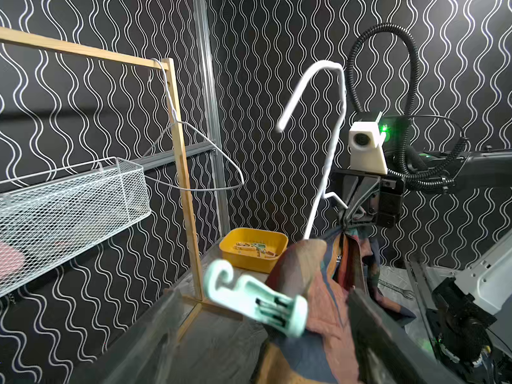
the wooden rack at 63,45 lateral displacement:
left: 25.2 centimeters
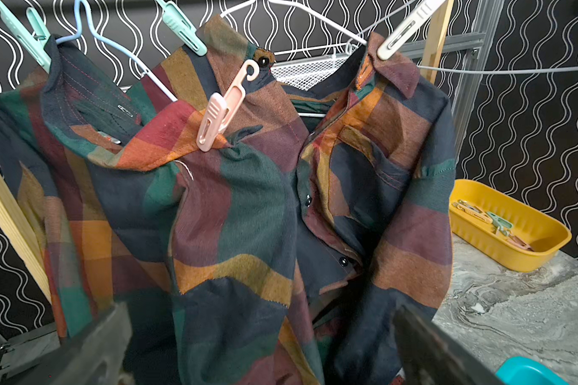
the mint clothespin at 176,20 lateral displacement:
left: 8.6 centimeters
